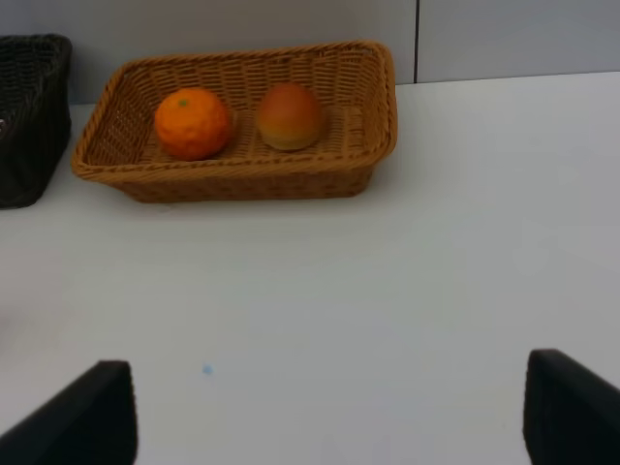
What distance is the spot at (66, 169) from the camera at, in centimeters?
62.3 centimeters.
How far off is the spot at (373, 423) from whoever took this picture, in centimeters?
39.9 centimeters from the camera.
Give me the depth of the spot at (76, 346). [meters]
It's 0.466 meters away.
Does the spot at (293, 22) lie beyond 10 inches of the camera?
yes
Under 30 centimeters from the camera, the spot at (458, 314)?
no
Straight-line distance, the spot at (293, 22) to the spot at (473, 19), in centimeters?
Just about 18.7 centimeters.
